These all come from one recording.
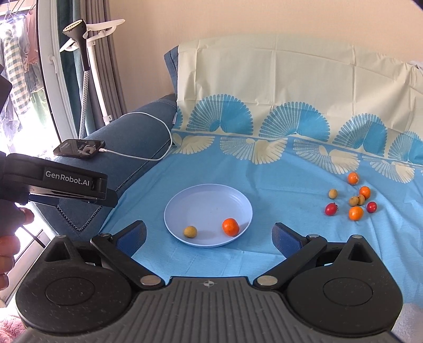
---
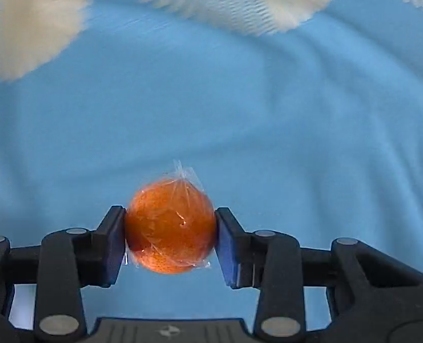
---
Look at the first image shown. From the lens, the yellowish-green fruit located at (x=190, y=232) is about 383mm away.
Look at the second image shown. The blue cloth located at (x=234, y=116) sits 314mm from the camera.
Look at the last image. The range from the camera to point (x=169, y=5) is 352mm.
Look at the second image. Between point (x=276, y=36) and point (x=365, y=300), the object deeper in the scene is point (x=276, y=36).
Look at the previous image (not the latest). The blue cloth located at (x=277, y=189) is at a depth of 499mm.
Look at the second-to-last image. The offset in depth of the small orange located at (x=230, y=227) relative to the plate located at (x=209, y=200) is -104mm.
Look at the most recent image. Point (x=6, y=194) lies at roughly 272mm from the camera.
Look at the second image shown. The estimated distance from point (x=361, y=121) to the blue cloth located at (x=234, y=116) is 117mm.
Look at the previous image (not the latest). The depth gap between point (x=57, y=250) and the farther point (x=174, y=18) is 646mm.
